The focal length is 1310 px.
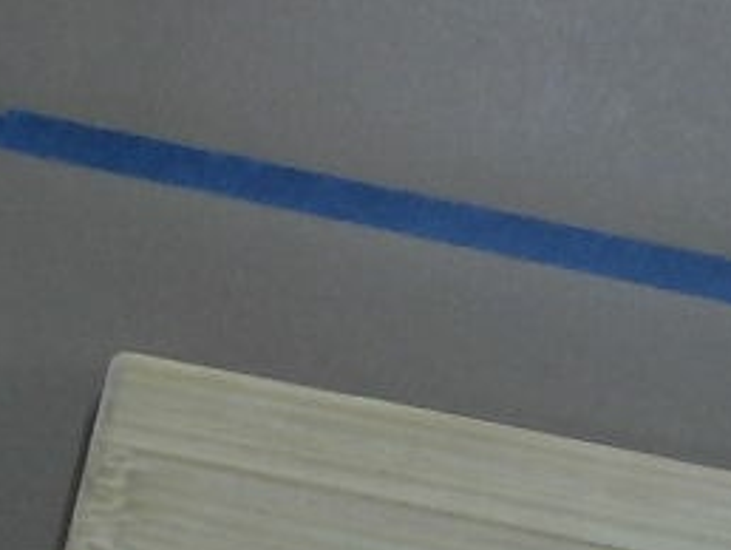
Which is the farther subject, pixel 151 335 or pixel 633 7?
pixel 633 7

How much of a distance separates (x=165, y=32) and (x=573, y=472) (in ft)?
0.432

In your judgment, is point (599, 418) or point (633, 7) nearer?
point (599, 418)

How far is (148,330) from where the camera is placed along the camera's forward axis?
0.914ft

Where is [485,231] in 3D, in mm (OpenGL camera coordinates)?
(26, 10, -289)

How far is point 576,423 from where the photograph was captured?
0.921 ft

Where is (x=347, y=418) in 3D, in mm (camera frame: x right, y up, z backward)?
(-4, -29, -262)

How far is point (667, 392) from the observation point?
284 mm

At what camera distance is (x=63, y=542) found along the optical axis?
0.876 ft

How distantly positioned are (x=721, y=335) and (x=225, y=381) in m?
0.108

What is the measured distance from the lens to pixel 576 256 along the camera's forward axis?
289 millimetres

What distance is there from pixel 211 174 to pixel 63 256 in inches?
1.45

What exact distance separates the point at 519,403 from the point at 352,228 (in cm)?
5.2

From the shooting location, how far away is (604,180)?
0.966ft

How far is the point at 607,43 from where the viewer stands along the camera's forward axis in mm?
302

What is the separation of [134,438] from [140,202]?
5.6cm

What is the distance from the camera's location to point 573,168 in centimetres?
29.4

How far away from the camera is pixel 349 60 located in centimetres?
29.7

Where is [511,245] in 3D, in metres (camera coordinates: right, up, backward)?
(0.032, 0.006, -0.289)
